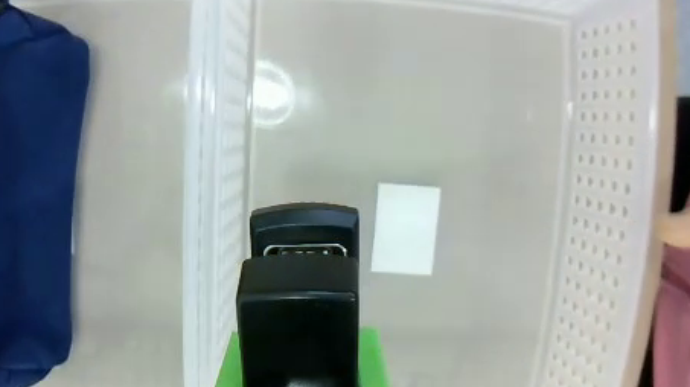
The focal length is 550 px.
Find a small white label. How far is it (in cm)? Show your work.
Position in the image: (405, 227)
Edges: (402, 272), (409, 186)
Span in the image = √((409 − 402)² + (272 − 186)²) = 86 px
Real span ≈ 4.9 cm
Distance = focal length × real span ÷ span in the image = 550 × 4.9 ÷ 86 = 31.3 cm
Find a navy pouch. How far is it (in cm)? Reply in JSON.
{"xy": [2, 75], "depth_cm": 22.7}
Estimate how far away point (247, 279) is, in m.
0.122
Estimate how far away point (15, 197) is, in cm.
25.3
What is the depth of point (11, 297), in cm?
26.2
